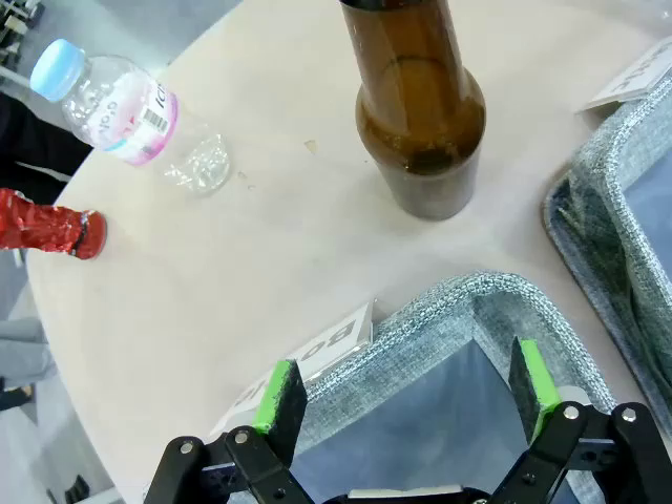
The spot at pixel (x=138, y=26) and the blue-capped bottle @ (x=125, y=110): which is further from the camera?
The spot at pixel (x=138, y=26)

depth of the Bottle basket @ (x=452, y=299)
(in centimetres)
15.7 centimetres

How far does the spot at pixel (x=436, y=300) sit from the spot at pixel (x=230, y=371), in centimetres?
18.1 centimetres

